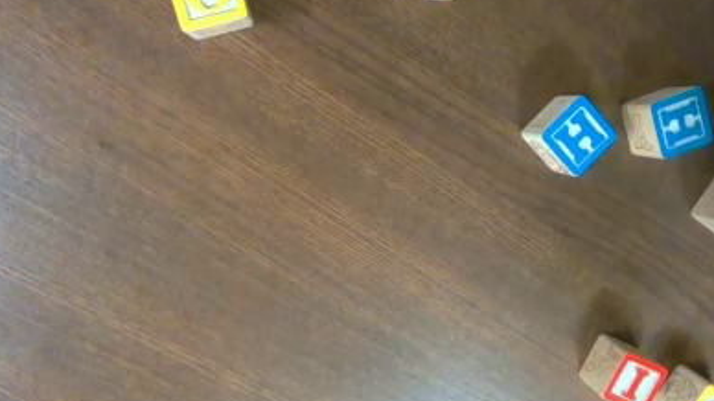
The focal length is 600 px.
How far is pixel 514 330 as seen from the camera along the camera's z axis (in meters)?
0.339

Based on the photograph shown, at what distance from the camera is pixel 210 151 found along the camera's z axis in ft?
1.025

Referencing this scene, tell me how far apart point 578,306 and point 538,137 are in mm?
110

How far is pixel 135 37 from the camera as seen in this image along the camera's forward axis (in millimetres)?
302

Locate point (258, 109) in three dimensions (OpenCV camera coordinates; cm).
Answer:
(-5.0, -4.6, 31.2)

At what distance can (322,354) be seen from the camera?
1.092 feet

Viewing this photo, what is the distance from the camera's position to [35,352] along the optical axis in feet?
1.052

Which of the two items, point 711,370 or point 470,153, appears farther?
point 711,370

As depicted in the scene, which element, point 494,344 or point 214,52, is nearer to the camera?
point 214,52

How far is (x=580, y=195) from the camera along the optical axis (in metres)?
0.331

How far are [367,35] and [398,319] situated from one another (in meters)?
0.154

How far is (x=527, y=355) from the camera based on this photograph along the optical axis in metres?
0.343

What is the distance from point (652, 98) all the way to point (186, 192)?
0.246 meters

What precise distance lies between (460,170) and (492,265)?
0.189ft

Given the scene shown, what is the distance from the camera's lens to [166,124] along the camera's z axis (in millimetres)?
309

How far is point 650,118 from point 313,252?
18.8cm

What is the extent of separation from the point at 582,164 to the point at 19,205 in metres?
0.284

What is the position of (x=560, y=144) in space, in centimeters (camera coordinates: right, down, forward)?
(10.2, -2.8, 29.4)

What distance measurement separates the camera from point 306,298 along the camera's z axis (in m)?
0.327

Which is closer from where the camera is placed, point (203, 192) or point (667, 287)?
point (203, 192)

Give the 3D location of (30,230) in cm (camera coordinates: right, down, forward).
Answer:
(-16.5, 1.6, 31.1)

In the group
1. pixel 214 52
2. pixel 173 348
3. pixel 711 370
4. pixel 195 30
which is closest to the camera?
pixel 195 30

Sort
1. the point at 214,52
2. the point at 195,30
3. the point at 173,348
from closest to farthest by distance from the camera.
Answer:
the point at 195,30, the point at 214,52, the point at 173,348
